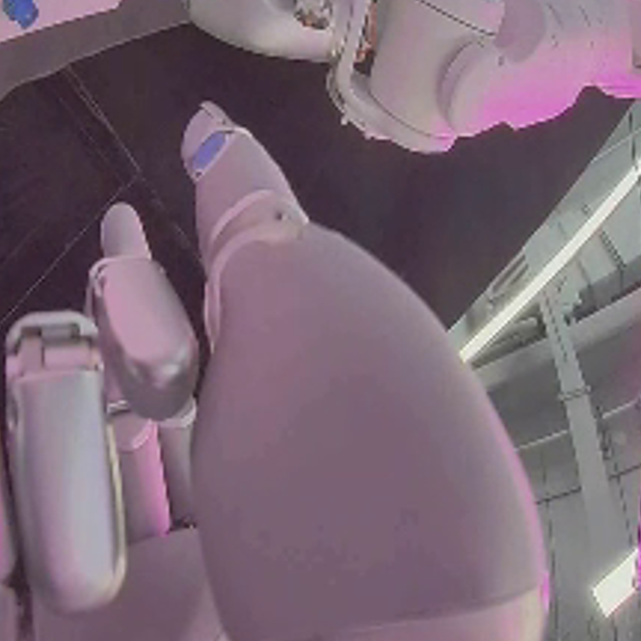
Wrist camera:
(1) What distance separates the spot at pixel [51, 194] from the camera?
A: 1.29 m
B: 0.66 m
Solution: B: 0.66 m
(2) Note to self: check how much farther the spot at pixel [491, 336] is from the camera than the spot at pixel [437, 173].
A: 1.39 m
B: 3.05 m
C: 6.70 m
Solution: A: 1.39 m
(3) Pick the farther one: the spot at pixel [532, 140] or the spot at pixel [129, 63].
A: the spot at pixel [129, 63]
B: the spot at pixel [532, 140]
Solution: B: the spot at pixel [532, 140]
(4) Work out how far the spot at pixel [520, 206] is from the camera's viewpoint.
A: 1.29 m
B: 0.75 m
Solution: A: 1.29 m
